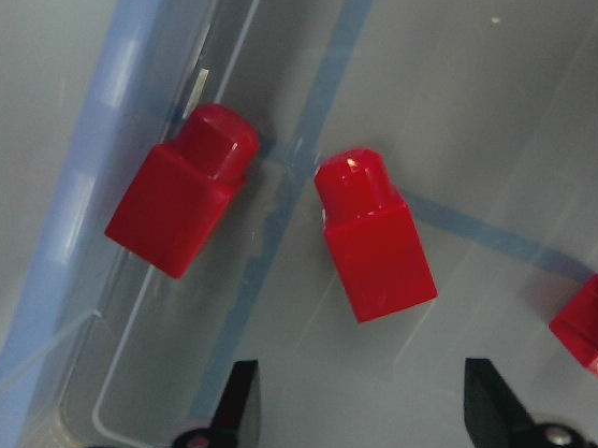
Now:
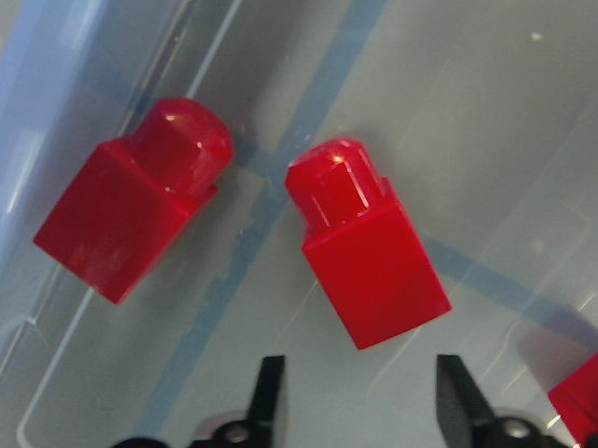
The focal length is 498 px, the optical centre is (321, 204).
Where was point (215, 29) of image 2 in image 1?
[231, 47]
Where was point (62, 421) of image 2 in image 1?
[131, 401]
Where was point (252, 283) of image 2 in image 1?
[283, 258]
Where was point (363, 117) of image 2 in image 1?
[361, 105]
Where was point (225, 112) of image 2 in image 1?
[246, 114]
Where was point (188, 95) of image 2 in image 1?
[216, 101]
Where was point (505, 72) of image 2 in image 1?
[475, 54]
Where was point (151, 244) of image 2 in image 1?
[201, 224]
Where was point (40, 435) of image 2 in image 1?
[112, 416]
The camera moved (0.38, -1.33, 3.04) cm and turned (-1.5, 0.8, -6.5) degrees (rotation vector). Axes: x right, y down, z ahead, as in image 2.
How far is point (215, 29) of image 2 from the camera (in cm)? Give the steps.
In image 1: (231, 47)
Lens distortion: small
Without the rotation = (231, 47) rotated by (1.5, -0.8, 6.5) degrees = (242, 22)
Shift in x = 242 - 215 = 27 px
Pixels from centre = 242 - 321 = -79 px
Depth = (focal length * move right - pixels from centre * move ahead) / shift = (498 * 0.38 - (-79) * 3.04) / 27 = (189.24 - (-240.16)) / 27 = 429.4 / 27 = 15.9 cm
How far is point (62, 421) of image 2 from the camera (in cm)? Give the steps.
In image 1: (131, 401)
Lens distortion: small
Without the rotation = (131, 401) rotated by (1.5, -0.8, 6.5) degrees = (105, 364)
Shift in y = 364 - 421 = -57 px
Pixels from centre = 364 - 204 = 160 px
Depth = (focal length * move down - pixels from centre * move ahead) / shift = (498 * (-1.33) - 160 * 3.04) / (-57) = (-662.34 - 486.4) / (-57) = -1148.74 / (-57) = 20.2 cm
